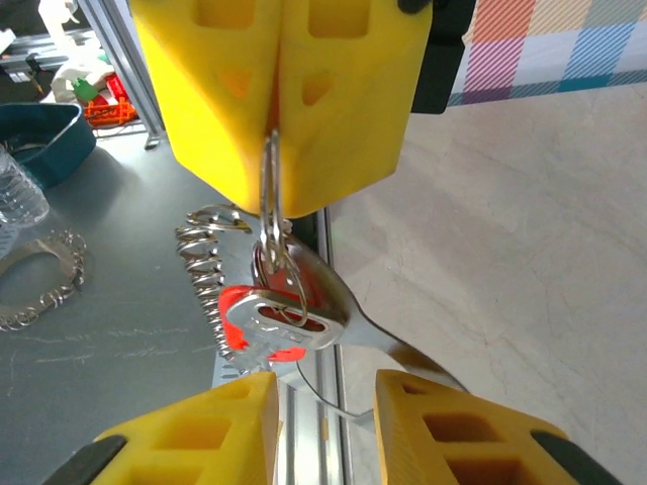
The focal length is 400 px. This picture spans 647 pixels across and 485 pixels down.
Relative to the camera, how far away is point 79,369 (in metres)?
0.441

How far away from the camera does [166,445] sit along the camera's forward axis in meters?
0.066

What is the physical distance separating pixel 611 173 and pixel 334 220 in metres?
0.382

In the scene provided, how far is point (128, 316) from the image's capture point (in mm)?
479

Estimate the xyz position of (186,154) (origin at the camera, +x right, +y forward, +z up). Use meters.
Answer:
(-0.026, 0.077, 0.018)

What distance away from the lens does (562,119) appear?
617 millimetres

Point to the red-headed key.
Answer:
[230,329]

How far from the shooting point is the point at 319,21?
0.066 m

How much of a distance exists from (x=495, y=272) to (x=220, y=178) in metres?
0.451

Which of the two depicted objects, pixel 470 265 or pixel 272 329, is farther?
pixel 470 265

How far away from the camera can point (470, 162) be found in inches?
22.87

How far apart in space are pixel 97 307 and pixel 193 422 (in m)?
0.493

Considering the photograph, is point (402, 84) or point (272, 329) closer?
point (402, 84)

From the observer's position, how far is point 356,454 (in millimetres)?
357

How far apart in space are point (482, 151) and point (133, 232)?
52.6 centimetres

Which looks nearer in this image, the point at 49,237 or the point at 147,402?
the point at 147,402

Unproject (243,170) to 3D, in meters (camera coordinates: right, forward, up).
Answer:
(-0.012, 0.060, 0.011)

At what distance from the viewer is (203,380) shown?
0.418m
